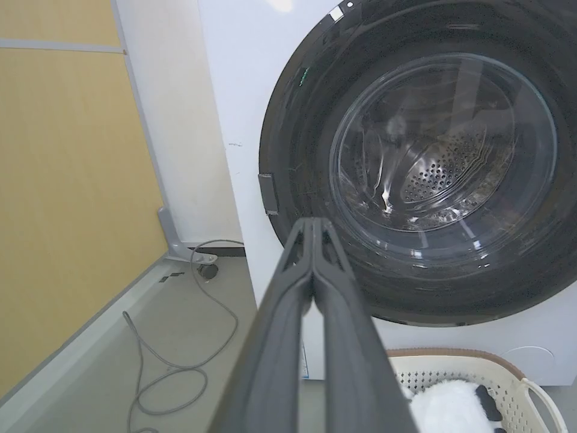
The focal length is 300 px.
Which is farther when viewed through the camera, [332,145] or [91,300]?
[91,300]

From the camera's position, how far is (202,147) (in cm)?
105.8

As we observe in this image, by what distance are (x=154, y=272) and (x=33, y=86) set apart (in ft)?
2.237

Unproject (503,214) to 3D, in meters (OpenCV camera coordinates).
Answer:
(0.331, -0.002, 0.419)

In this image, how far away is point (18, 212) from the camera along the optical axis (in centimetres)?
69.7

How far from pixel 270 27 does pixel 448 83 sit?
0.241 meters

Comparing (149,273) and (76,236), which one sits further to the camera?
(149,273)

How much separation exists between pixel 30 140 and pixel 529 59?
0.953 metres

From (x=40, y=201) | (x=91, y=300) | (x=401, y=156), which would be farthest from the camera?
(x=91, y=300)

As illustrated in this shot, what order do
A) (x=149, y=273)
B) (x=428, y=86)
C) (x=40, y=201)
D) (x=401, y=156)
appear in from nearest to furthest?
(x=428, y=86) → (x=401, y=156) → (x=40, y=201) → (x=149, y=273)

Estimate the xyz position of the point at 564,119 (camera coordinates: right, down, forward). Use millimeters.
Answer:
(342, -121, 320)

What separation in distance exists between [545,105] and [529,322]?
0.363 meters

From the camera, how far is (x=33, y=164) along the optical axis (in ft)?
2.357

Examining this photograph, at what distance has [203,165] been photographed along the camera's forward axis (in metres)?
1.089

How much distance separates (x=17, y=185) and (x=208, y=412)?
2.130 ft

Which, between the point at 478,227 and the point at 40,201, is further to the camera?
the point at 40,201

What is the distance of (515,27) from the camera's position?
276 mm

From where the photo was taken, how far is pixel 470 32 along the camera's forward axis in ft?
0.970

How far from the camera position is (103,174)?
35.40 inches

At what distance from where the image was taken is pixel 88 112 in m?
0.843

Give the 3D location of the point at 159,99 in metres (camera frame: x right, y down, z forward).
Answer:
(-0.430, -0.392, 1.017)

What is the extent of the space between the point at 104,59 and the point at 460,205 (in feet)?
3.342

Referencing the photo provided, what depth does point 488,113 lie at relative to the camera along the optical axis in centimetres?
37.8
